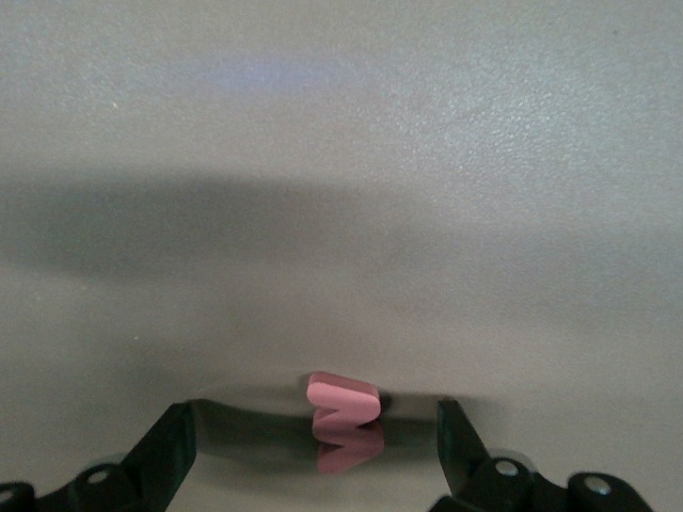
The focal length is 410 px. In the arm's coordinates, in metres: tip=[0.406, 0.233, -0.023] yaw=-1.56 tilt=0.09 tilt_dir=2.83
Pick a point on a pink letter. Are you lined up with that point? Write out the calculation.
Pink letter: pixel (343, 400)
Spot straight below the gripper: (316, 407)
Error right in the picture ≈ 0.011 m
Error up in the picture ≈ 0.016 m
Picture right, in the arm's axes = (cos(yaw), sin(yaw)) = (cos(-1.56), sin(-1.56)) = (0.011, -1.000)
Picture up, in the arm's axes = (-sin(yaw), cos(yaw)) = (1.000, 0.011)
Move = error right × picture right + error up × picture up = 0.011 × (0.011, -1.000) + 0.016 × (1.000, 0.011) = (0.016, -0.011) m
New position = tip + move = (0.406, 0.233) + (0.016, -0.011) = (0.422, 0.222) m
Length of the move = √(0.016² + (-0.011)²) = 0.019 m
Lined up (within 0.02 m)? 0.019 < 0.02, so yes
